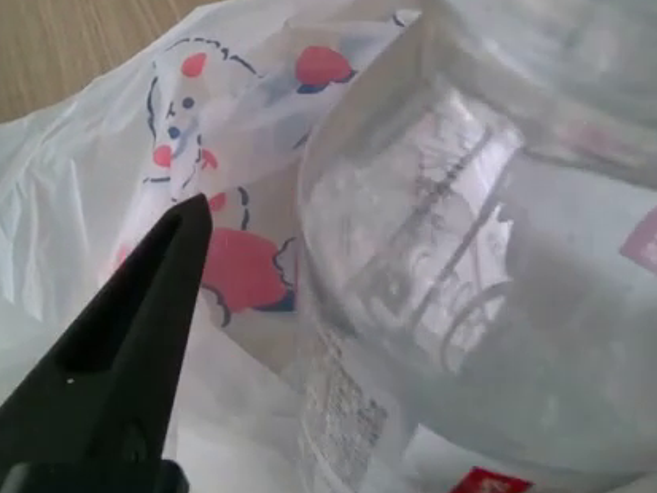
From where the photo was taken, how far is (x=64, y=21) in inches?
10.62

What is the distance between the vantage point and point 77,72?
0.813 ft

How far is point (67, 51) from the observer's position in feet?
0.842

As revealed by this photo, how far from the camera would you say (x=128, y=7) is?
0.278 meters

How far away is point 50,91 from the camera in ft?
0.789

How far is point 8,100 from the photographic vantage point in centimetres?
23.7

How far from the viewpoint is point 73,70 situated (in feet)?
0.815

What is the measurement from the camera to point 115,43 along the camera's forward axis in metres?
0.261
